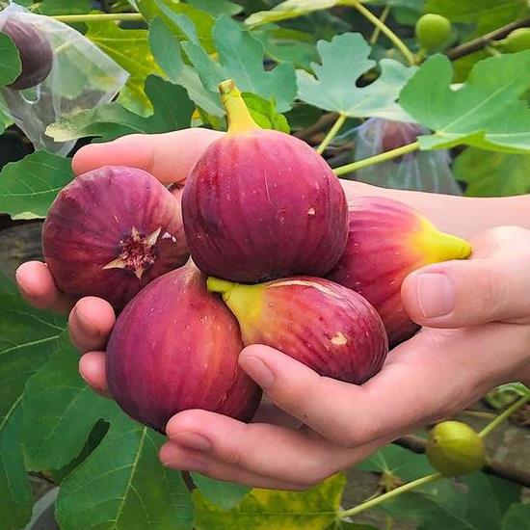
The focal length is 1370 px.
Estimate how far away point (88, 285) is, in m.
0.419
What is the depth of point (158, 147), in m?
0.491
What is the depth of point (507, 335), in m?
0.439
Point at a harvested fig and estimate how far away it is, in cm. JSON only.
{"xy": [261, 203], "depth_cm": 38.1}
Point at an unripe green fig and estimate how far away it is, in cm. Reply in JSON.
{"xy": [455, 449], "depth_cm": 56.2}
